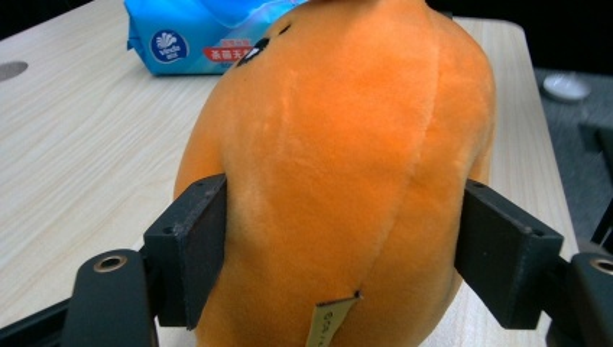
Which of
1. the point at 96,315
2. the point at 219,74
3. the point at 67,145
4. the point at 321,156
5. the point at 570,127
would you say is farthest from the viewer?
the point at 570,127

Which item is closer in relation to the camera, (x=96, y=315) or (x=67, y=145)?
(x=96, y=315)

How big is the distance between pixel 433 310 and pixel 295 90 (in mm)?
66

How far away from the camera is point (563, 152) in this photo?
1.092m

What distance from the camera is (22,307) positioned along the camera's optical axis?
15.7cm

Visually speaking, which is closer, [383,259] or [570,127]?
[383,259]

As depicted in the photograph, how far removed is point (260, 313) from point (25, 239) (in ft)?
0.619

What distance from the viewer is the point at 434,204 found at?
7.2cm

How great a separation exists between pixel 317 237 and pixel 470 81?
52 mm

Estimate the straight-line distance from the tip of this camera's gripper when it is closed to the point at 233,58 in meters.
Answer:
0.217

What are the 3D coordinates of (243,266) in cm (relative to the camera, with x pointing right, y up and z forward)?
(-1.6, -2.3, 7.8)

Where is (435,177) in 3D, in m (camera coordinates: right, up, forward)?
(0.029, -0.001, 0.071)

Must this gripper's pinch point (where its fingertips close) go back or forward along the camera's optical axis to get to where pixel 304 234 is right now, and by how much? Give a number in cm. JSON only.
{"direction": "back", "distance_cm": 4.2}

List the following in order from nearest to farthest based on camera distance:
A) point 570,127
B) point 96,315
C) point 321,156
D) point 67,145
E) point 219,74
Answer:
point 96,315 < point 321,156 < point 67,145 < point 219,74 < point 570,127

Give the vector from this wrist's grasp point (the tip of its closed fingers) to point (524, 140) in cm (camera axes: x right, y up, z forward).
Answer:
(14.5, 3.1, 10.8)

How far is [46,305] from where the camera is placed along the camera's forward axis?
15.6 cm

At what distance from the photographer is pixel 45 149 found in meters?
0.241

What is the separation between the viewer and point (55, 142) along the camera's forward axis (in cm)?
24.6

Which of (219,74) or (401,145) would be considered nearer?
(401,145)

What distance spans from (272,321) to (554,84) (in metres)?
1.648

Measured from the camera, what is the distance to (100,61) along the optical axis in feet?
1.115

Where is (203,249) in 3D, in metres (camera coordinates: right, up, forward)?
(-0.023, -0.017, 0.070)

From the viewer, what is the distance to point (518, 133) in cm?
22.7

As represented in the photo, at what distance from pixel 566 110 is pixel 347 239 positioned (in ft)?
5.201

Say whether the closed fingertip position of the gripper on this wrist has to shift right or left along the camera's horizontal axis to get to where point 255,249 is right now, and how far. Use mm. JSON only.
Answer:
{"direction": "left", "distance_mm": 22}

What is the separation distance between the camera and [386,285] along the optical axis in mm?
72

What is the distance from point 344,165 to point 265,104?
0.026 meters
